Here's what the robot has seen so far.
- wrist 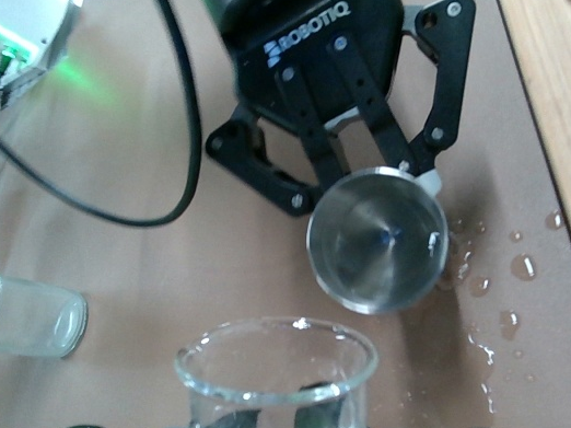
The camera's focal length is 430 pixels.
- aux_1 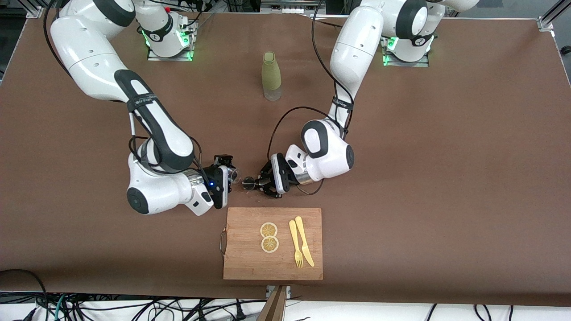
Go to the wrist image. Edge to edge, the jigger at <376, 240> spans 5.5 cm.
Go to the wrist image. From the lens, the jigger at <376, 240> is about 17.2 cm away.
